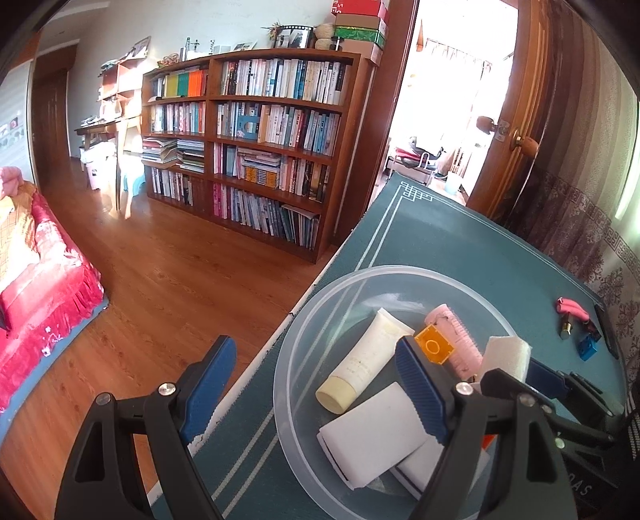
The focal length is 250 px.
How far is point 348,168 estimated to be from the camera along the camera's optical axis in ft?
3.784

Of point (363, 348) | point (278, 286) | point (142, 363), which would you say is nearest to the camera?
point (363, 348)

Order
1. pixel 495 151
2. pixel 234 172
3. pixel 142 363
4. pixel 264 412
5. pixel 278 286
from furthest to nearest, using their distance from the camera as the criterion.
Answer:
pixel 234 172 → pixel 278 286 → pixel 142 363 → pixel 495 151 → pixel 264 412

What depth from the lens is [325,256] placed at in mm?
1429

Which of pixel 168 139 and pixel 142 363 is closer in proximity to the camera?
pixel 142 363

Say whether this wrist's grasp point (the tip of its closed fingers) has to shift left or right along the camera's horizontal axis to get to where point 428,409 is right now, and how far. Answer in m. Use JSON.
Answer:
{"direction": "right", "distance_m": 0.041}

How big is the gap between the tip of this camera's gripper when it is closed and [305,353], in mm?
33

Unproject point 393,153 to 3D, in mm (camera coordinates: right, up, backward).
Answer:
(955, 1473, -2647)

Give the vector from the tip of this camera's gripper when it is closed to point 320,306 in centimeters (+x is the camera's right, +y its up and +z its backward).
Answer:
(0.4, 1.1, -4.3)

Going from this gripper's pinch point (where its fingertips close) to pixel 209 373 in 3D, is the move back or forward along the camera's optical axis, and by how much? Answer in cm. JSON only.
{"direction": "back", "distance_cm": 4.9}

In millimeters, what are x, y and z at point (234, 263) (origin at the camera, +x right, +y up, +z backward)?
(-435, 53, -1269)

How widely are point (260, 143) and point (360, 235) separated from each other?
3.534ft

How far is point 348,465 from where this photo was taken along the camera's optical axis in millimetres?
98

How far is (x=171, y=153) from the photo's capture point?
1.341 m

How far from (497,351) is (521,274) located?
1.016 feet

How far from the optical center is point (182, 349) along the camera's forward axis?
846 millimetres

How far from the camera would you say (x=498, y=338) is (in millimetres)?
130

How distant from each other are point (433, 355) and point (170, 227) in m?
1.699

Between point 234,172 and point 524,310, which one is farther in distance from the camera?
point 234,172

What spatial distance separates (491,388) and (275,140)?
1273mm

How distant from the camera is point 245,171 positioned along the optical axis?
4.151 ft

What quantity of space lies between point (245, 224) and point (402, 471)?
4.985 ft

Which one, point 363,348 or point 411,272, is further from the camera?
point 411,272

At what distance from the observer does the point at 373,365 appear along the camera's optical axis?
0.157m

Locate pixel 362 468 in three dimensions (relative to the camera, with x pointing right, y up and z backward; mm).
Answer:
(25, -102, -98)

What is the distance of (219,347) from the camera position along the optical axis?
97 mm

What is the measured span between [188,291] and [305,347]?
110.0 cm
